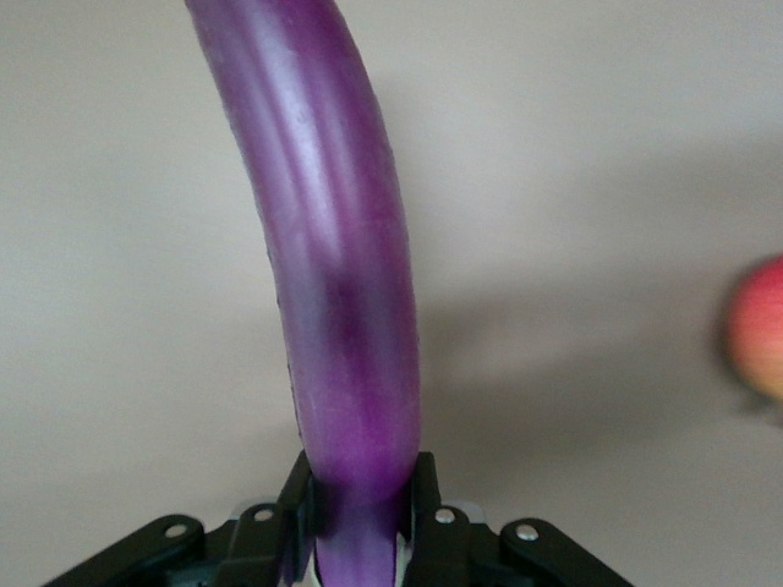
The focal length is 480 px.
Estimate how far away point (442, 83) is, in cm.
23.0
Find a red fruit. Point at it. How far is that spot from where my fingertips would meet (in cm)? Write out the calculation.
Where the fingertips would meet: at (365, 478), depth ≈ 16.4 cm
Red fruit: at (754, 318), depth ≈ 21.3 cm
Forward = object depth - fingertip depth = 21.3 - 16.4 = 4.9 cm
Right of the fingertips ≈ 17.3 cm
Down from the fingertips ≈ -5.3 cm
Distance = √(forward² + right² + down²) = √(4.9² + 17.3² + (-5.3)²) = 18.7 cm
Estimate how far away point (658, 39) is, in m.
0.224
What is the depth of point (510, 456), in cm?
24.9
